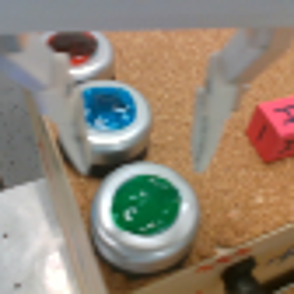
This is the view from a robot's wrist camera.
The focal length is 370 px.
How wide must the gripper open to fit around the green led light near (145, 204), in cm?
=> About 4 cm.
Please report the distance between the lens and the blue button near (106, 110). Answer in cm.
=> About 26 cm.
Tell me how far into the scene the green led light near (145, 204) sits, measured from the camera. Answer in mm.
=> About 217 mm.
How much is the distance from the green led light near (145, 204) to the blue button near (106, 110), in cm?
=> About 8 cm.
